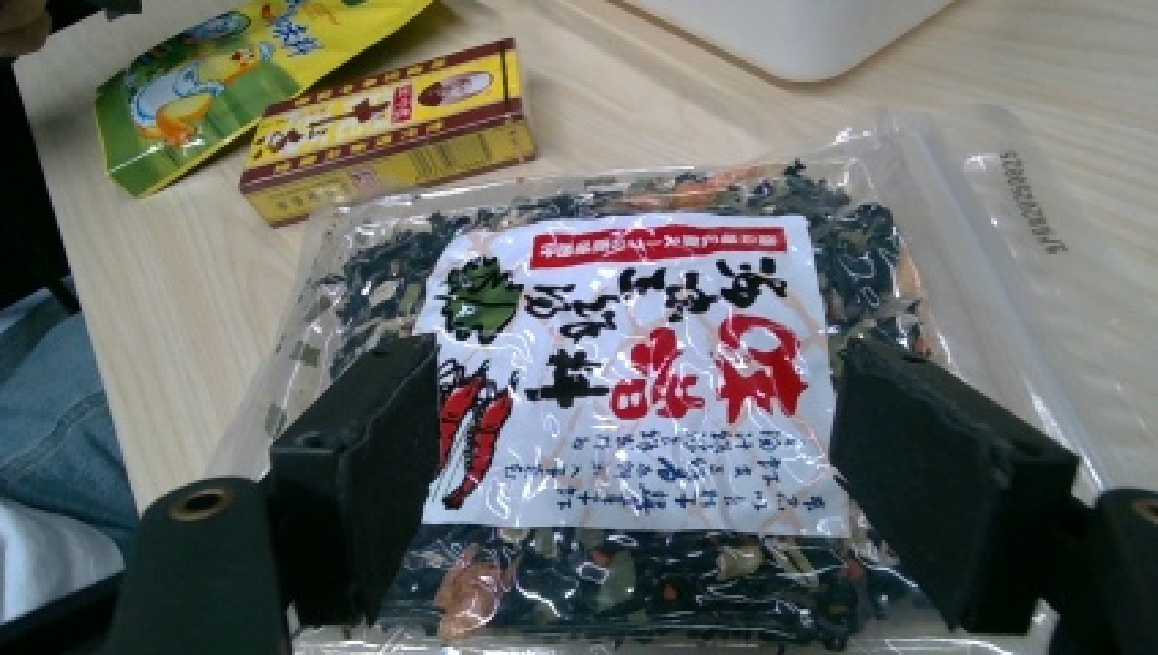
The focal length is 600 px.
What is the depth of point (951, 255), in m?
0.175
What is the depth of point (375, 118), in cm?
24.6
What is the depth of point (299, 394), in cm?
19.2
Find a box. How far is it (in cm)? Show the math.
Pixel: (419, 126)
Edges: (245, 170), (522, 98)
Size in pixels = sqrt((522 - 245)^2 + (170 - 98)^2) = 286 px
Actual size ≈ 11.9 cm
Depth = focal length * actual size / size in pixels = 600 * 11.9 / 286 = 25.0 cm
